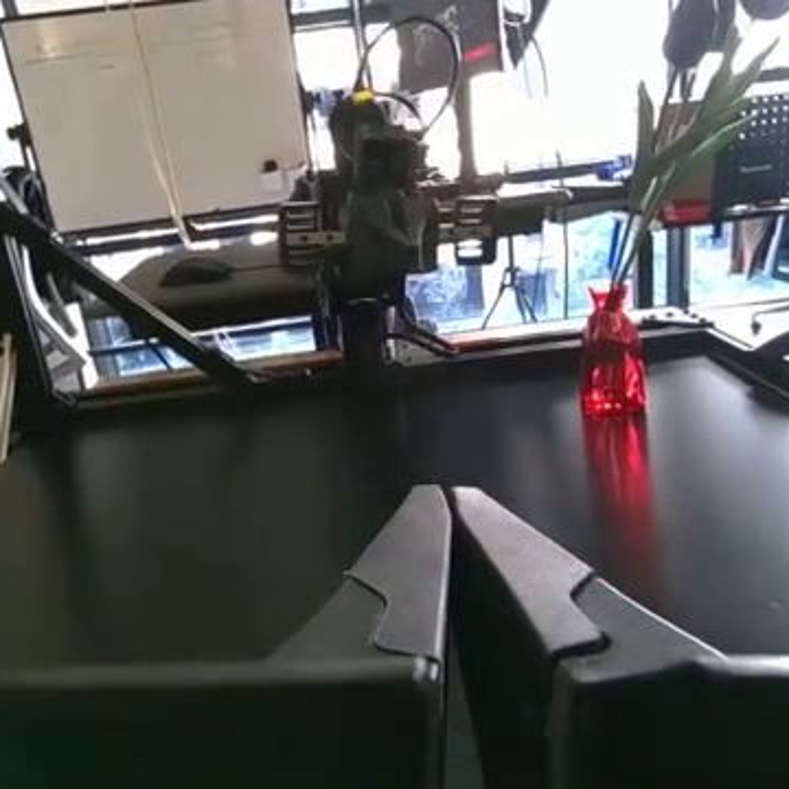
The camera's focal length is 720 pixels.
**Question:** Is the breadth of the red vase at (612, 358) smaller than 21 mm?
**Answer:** No

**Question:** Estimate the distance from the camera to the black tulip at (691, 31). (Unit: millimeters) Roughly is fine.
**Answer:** The distance between the lens and the black tulip at (691, 31) is 478 mm.

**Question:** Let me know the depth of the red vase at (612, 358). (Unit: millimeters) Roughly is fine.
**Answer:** The camera is separated from the red vase at (612, 358) by 616 mm.

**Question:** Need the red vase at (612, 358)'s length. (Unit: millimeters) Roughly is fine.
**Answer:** The overall length of the red vase at (612, 358) works out to 111 mm.

